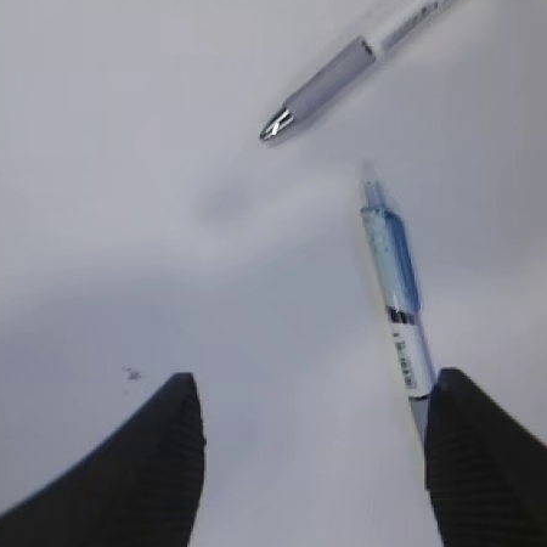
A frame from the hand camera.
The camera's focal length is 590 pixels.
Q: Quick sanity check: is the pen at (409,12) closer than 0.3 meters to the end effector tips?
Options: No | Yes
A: Yes
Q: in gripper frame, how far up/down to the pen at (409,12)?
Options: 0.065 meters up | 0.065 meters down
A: 0.065 meters up
